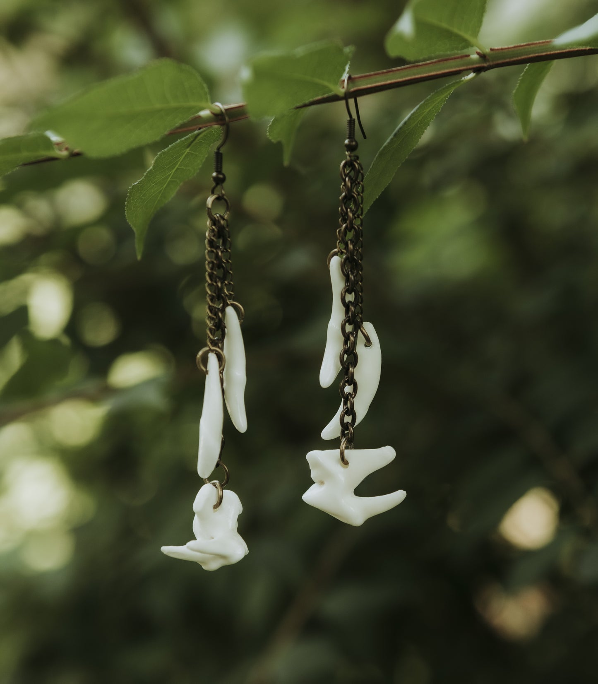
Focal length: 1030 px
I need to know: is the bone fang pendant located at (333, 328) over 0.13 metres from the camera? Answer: yes
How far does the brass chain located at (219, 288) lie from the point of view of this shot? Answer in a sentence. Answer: The brass chain located at (219, 288) appears at a camera distance of 0.239 metres.
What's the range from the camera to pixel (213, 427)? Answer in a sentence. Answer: Looking through the camera, pixel (213, 427) is about 0.229 metres away.
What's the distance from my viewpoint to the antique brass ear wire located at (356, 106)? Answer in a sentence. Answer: The antique brass ear wire located at (356, 106) lies at roughly 0.224 metres from the camera.
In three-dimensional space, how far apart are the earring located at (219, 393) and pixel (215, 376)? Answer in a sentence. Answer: The direct distance between the earring located at (219, 393) and pixel (215, 376) works out to 0.004 metres.
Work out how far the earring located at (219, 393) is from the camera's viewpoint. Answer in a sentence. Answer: From where the picture was taken, the earring located at (219, 393) is about 0.233 metres away.
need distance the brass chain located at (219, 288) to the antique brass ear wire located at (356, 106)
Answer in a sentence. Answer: The direct distance between the brass chain located at (219, 288) and the antique brass ear wire located at (356, 106) works out to 0.052 metres.
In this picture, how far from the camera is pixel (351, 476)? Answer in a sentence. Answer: Relative to the camera, pixel (351, 476) sits at a depth of 0.229 metres.
